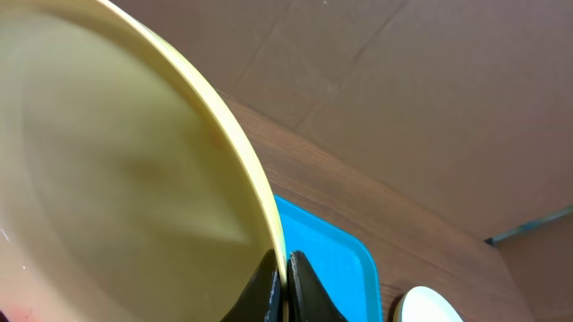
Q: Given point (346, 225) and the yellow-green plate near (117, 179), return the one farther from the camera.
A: point (346, 225)
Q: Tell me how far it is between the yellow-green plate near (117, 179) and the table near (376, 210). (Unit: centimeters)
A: 56.1 centimeters
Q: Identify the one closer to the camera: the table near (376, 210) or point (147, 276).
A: point (147, 276)
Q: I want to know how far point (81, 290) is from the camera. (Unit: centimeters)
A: 13.0 centimeters
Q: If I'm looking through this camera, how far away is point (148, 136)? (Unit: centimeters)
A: 9.6 centimeters
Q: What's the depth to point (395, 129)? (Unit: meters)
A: 0.581 meters
